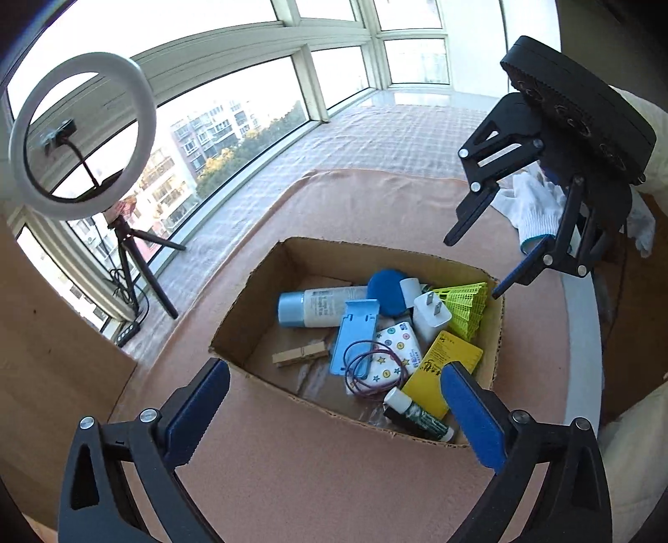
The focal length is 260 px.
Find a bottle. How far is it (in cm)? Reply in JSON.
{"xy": [314, 308], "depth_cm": 26.2}
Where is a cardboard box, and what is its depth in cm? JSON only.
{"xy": [249, 334], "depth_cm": 27.4}
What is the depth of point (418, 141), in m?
0.564
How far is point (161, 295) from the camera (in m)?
0.353
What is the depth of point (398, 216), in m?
0.381
